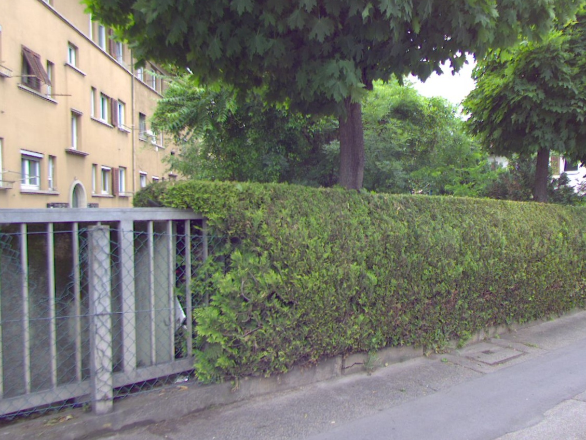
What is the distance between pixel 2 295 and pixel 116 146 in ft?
71.9

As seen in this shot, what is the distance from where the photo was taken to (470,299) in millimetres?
5599

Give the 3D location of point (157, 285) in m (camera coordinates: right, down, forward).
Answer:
(-0.94, 0.44, 3.63)

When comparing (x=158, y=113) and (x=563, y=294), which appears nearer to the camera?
(x=563, y=294)

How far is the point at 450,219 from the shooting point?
17.4 feet

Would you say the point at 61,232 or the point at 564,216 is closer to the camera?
the point at 61,232

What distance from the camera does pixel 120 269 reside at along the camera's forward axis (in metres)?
3.42

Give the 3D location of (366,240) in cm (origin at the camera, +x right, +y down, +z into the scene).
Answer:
(64, 17, 444)

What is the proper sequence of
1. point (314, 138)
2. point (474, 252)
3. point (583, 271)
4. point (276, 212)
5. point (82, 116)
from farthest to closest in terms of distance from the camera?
point (82, 116) > point (314, 138) > point (583, 271) > point (474, 252) > point (276, 212)

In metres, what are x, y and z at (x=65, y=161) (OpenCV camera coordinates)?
(-7.88, -1.96, 18.29)

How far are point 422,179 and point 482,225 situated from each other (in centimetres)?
654

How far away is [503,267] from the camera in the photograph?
591 cm

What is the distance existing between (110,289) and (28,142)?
46.9 ft

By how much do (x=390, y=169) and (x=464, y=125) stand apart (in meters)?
3.23

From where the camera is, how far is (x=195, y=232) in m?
3.78

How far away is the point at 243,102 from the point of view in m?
5.11

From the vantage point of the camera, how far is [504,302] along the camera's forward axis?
244 inches

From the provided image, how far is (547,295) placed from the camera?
6.86 meters

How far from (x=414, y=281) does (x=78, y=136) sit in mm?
17656

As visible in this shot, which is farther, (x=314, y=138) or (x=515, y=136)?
(x=314, y=138)

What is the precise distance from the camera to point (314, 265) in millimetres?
4026

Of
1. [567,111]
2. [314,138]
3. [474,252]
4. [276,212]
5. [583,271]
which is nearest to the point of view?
[276,212]

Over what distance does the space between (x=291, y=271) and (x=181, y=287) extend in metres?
0.81
